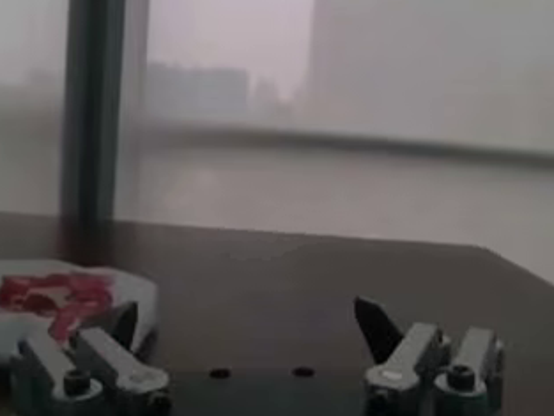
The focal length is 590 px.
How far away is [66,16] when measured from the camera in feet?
3.313

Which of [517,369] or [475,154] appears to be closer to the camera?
[517,369]

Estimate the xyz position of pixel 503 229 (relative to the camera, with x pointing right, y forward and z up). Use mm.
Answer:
(414, 1119, -37)

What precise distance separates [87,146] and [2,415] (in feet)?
2.540

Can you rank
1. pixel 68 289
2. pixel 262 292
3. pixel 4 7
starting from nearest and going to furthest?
pixel 68 289
pixel 262 292
pixel 4 7

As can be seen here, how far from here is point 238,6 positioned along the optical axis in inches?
41.38

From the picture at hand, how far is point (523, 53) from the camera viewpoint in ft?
3.600

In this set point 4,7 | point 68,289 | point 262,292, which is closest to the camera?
point 68,289

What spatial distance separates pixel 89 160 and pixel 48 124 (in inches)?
3.96

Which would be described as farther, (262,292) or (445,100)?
(445,100)

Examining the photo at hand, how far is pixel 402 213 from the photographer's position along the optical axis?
3.643ft

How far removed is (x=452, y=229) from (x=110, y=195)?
636 millimetres

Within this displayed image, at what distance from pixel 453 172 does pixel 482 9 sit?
302 millimetres

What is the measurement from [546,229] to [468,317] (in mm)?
599

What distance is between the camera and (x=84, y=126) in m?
1.035

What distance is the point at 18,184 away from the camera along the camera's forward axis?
1031mm

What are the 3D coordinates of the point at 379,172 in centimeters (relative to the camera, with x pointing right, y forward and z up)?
(18.7, 110.3, 6.7)

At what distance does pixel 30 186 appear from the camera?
3.394ft

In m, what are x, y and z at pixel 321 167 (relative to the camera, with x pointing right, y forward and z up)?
(0.079, 1.096, 0.077)

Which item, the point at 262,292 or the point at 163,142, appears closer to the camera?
the point at 262,292

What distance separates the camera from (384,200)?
1.107 m

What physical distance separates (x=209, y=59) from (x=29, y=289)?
0.712m

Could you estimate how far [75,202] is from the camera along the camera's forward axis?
103.6 centimetres
